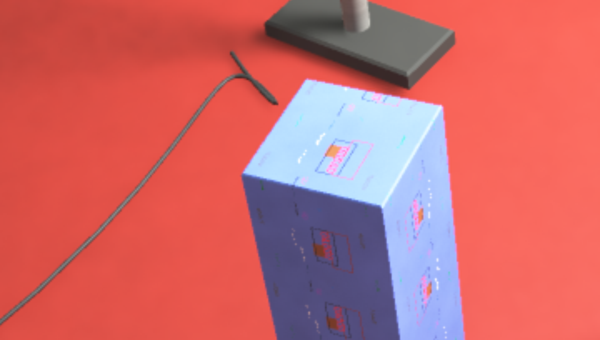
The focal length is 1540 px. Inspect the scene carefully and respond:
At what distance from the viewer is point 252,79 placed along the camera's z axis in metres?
1.038

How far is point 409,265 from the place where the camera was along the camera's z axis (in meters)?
0.705

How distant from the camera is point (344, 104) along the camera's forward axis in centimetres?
70.9

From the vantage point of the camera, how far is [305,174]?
0.678 metres

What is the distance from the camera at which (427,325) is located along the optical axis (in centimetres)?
74.8

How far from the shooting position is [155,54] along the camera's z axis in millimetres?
1077

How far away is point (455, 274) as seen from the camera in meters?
0.772
